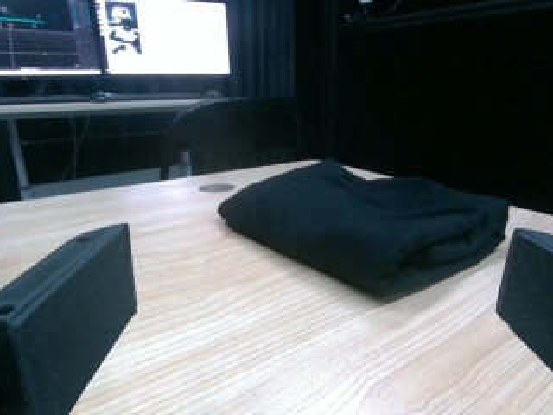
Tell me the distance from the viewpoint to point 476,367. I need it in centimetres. 19.1
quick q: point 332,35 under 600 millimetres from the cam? No
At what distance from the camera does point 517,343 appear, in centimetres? 20.8
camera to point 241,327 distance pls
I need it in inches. 8.7
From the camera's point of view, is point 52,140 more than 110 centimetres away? Yes
